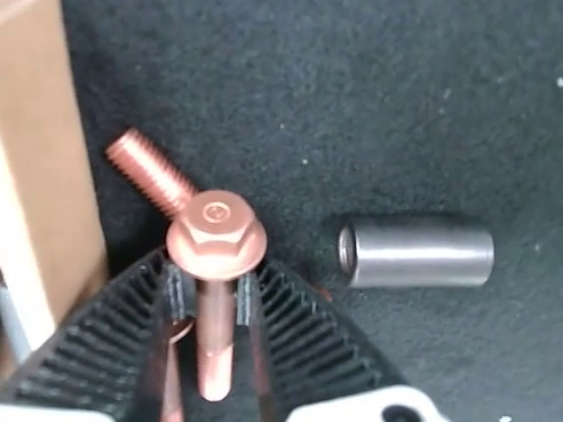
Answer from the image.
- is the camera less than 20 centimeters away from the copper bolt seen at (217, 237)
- yep
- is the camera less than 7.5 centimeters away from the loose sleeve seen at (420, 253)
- nope
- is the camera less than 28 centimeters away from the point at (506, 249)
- yep
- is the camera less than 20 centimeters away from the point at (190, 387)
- yep
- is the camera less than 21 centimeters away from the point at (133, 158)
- yep
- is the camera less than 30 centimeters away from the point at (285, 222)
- yep
